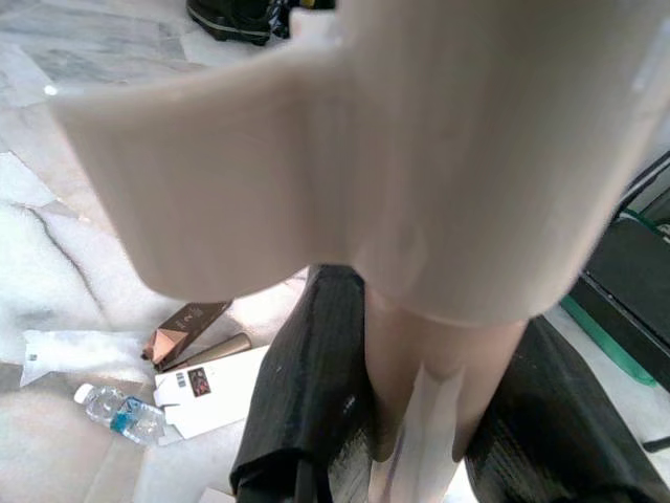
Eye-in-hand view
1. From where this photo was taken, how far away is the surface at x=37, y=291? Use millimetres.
731 millimetres
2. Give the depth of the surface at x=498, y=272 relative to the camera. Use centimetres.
6.1 centimetres
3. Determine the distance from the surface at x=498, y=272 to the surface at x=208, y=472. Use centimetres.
68.9 centimetres
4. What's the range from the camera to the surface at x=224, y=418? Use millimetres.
676 millimetres
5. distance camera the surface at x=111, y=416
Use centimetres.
62.2 centimetres
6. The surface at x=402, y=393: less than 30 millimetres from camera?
No
